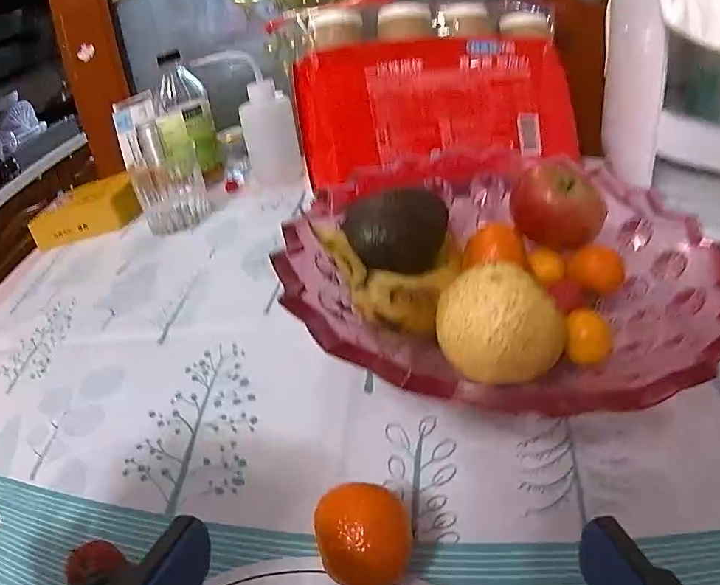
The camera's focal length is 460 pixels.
(1) Is the point at <403, 69> in excess of 70 cm from the lens? Answer yes or no.
Solution: No
(2) What's the depth of the point at <527, 42> in this frame?
Solution: About 38.8 cm
(3) How much distance lies between the point at <403, 69> and the point at <482, 564>, point to point?
Solution: About 39.7 cm
(4) Estimate the distance from the camera to the point at <88, 195>.
Solution: About 54.0 cm
(5) Is the camera more than 20 cm away from the point at <71, 305>? Answer yes or no.
Solution: Yes
(6) nearer the camera? the point at <482, 564> or the point at <179, 239>
Solution: The point at <482, 564>
